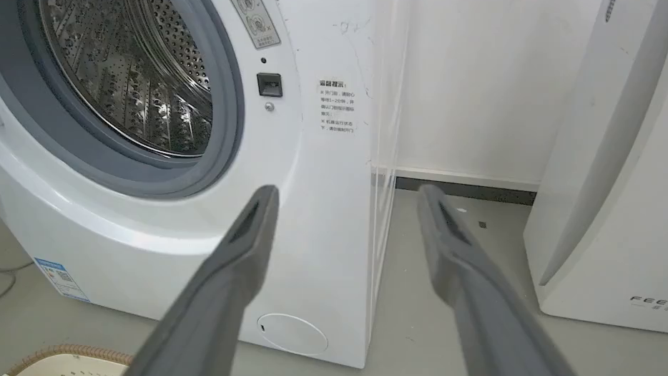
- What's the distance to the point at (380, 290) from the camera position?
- That's 0.702 m.
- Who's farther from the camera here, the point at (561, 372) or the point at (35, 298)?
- The more distant is the point at (35, 298).
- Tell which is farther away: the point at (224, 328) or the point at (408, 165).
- The point at (408, 165) is further.
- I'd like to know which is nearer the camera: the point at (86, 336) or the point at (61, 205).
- The point at (61, 205) is the nearer one.
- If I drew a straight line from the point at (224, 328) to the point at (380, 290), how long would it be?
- Around 0.665 m.
